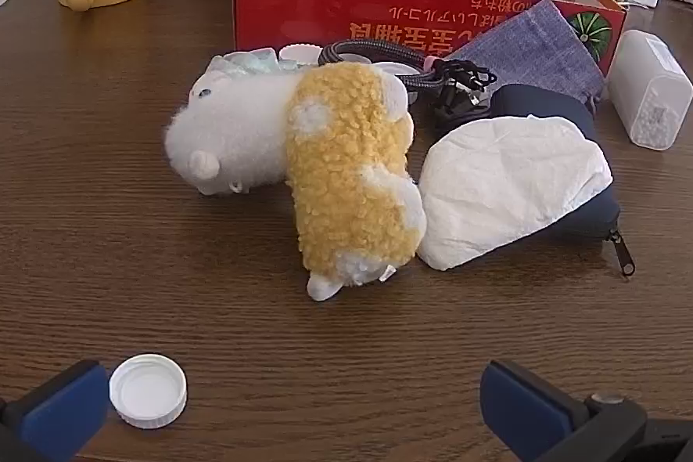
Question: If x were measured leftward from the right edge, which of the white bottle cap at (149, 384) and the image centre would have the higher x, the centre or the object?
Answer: the object

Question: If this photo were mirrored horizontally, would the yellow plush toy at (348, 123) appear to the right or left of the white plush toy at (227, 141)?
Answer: left

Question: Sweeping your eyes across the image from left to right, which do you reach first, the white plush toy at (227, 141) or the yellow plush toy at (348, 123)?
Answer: the white plush toy

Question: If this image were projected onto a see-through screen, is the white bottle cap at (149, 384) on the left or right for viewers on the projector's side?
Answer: left

